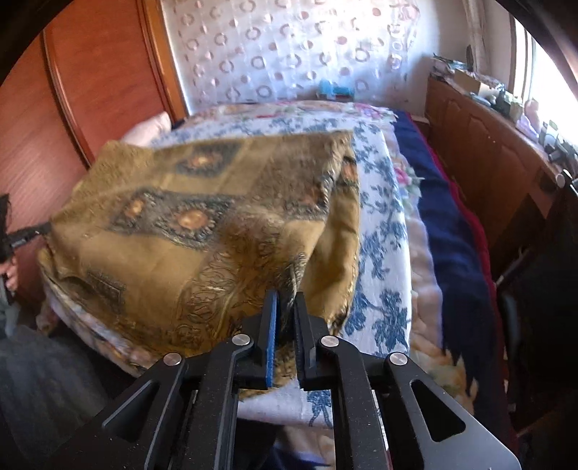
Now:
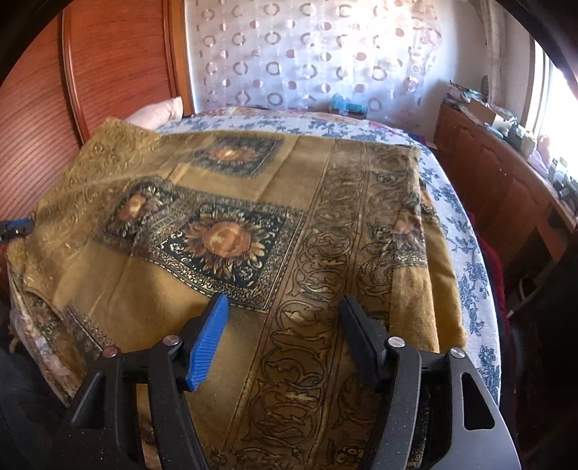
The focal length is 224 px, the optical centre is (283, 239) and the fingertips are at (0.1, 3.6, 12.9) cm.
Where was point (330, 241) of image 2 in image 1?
[254, 212]
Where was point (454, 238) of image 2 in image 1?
[374, 203]
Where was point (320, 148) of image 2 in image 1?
[269, 145]
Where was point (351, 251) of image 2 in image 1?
[266, 217]
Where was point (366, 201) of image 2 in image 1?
[287, 183]
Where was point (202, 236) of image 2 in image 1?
[178, 219]
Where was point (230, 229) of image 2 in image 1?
[195, 214]
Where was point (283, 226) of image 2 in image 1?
[228, 208]
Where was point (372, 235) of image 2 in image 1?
[284, 206]
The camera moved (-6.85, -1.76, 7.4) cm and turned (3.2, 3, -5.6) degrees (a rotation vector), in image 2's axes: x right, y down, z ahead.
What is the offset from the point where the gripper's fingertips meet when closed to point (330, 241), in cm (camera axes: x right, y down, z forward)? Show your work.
Same point in image 1: (254, 212)
Lens distortion: small
With the camera's turn undone = (254, 212) rotated by (-3.2, -3, 5.6) degrees = (244, 221)
Parallax in x = 244 − 330 = -86 px
Pixels from centre = 244 − 283 = -39 px
Depth = (focal length × move right − pixels from centre × move ahead) / parallax = (224 × (-6.85) − (-39) × 7.4) / (-86) = (-1534.4 − (-288.6)) / (-86) = -1245.8 / (-86) = 14.5 cm
Right of the camera = (x − centre x) × depth / focal length = (330 − 283) × 14.5 / 224 = 3.0 cm
Down from the camera = (y − centre y) × depth / focal length = (241 − 239) × 14.5 / 224 = 0.1 cm
Offset = (right, down, depth) − fingertips = (3.0, 0.1, 14.5) − (0.1, 3.6, 12.9) = (2.9, -3.5, 1.6) cm
Between the fingers? no
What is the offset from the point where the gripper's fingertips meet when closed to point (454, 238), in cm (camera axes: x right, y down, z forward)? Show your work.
Same point in image 1: (374, 203)
Lens distortion: too large to triangulate
Depth by eye ≈ 16.1 cm
Right of the camera ≈ 15.8 cm
Down from the camera ≈ 0.0 cm
Offset = (right, down, depth) − fingertips = (15.8, 0.0, 16.1) − (0.1, 3.6, 12.9) = (15.7, -3.6, 3.2) cm
Between the fingers? no
